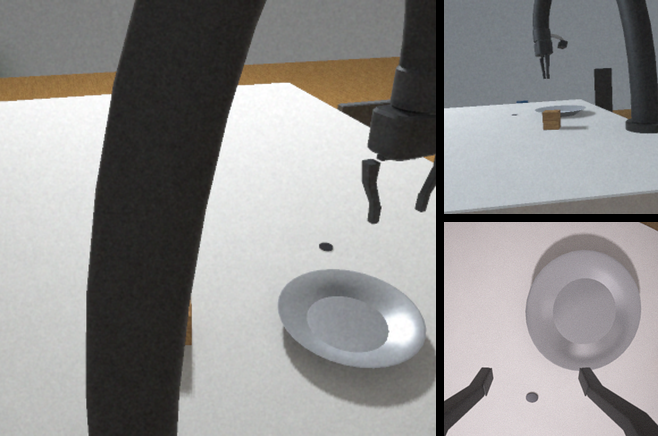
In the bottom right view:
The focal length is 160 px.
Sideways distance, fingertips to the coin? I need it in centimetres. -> Seen from the wrist camera, the coin is offset from the fingertips by 0.7 cm left.
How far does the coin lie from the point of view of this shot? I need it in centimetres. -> The coin has a depth from the camera of 28.2 cm.
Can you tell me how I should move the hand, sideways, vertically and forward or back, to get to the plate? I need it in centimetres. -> The gripper-frame move from the fingertips to the plate is 7.2 cm right, 2.7 cm up and 12.6 cm forward.
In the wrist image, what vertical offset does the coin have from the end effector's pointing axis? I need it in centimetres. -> The gripper's vertical error to the coin, expressed in its own frame, is 13.3 cm down.
